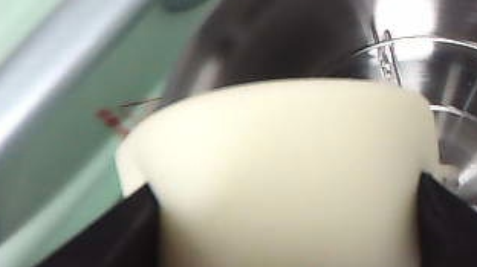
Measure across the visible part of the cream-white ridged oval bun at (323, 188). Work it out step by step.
True size ~ 4.9 cm
Opposite edges: (161, 216), (439, 169)
Size in the image = sqrt((439 - 161)**2 + (216 - 169)**2) = 282 px
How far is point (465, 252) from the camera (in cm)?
9.3
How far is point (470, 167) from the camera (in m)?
0.222
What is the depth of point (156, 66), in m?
0.243
